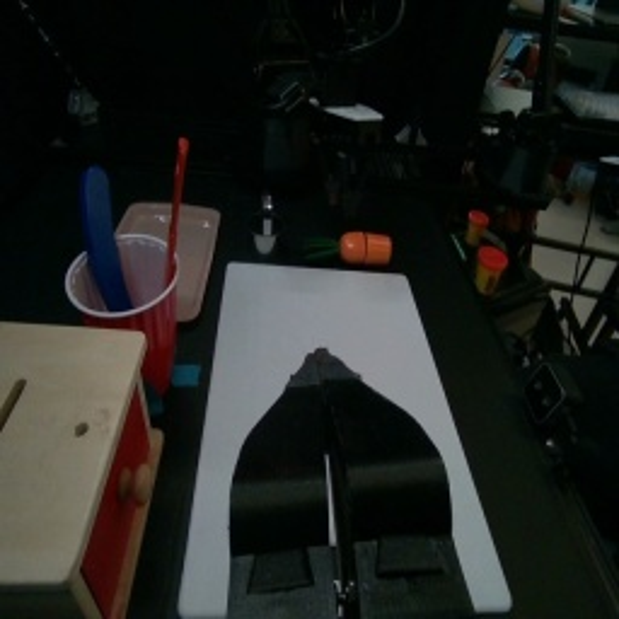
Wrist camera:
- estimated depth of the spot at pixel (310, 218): 0.651 meters
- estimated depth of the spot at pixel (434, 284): 0.579 meters
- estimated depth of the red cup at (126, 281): 0.391 meters
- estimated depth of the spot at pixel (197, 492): 0.343 meters
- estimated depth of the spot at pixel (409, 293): 0.554 meters
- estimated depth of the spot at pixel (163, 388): 0.393 meters
